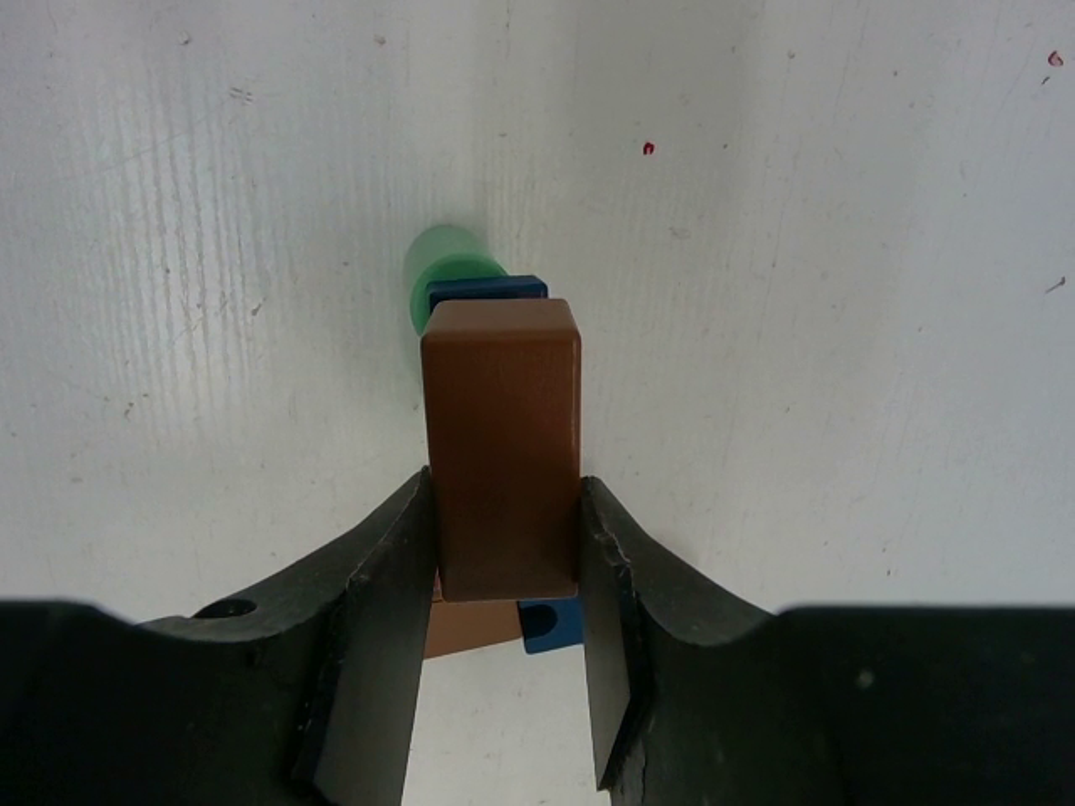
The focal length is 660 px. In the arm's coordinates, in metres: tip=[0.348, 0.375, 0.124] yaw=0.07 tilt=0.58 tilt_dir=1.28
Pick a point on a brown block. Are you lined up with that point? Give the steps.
Brown block: at (501, 422)
Spot straight below the gripper: (510, 486)
Error right in the image ≈ -0.005 m
Error up in the image ≈ 0.022 m
Image right, in the arm's axes = (cos(yaw), sin(yaw)) = (cos(0.07), sin(0.07)) = (0.998, 0.070)
Image up, in the arm's axes = (-sin(yaw), cos(yaw)) = (-0.070, 0.998)
Move = error right * image right + error up * image up = -0.005 * (0.998, 0.070) + 0.022 * (-0.070, 0.998) = (-0.007, 0.022) m
New position = tip + move = (0.348, 0.375) + (-0.007, 0.022) = (0.341, 0.397) m
Distance to move = sqrt((-0.007)^2 + 0.022^2) = 0.023 m
Lined up (within 0.02 m)? 0.023 >= 0.02, so no
